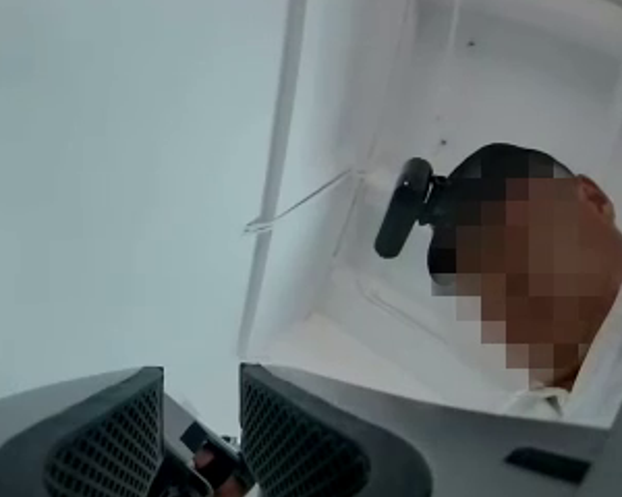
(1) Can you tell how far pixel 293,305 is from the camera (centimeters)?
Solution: That's 242.3 cm.
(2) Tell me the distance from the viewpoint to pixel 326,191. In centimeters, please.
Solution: Approximately 186.0 cm.
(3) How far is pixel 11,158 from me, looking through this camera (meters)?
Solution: That's 0.443 m.
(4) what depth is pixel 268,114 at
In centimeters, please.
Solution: Maybe 114.9 cm.
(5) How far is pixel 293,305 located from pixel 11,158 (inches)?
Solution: It comes to 84.0 in.
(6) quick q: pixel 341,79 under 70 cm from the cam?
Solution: no
